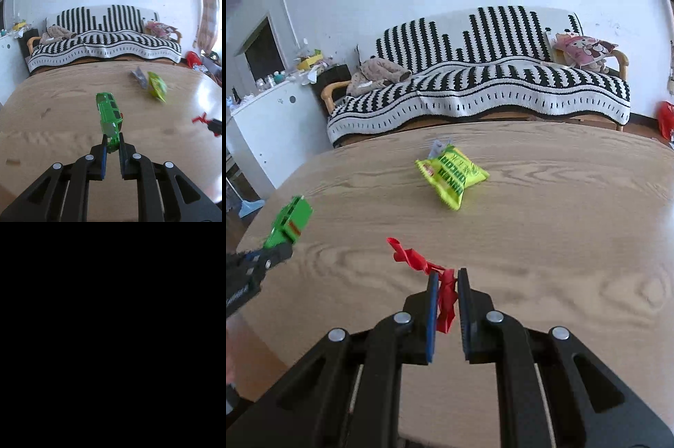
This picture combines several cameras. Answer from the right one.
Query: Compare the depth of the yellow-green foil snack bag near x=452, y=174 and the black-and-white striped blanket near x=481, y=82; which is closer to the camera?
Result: The yellow-green foil snack bag.
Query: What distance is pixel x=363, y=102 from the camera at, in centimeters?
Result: 91.9 cm.
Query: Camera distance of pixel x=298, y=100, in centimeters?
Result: 110.2 cm.
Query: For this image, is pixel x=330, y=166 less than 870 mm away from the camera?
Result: Yes.
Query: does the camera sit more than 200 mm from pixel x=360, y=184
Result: Yes.
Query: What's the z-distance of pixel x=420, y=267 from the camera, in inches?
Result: 5.1 in.
